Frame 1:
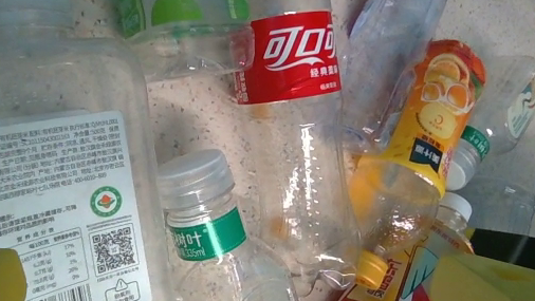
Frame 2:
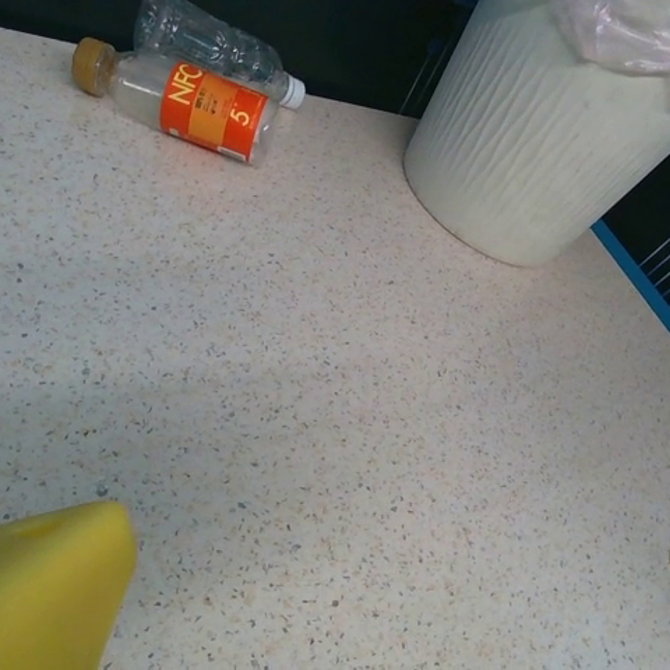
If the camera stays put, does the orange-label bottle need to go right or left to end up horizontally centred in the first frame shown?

Left.

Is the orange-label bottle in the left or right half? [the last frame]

Left.

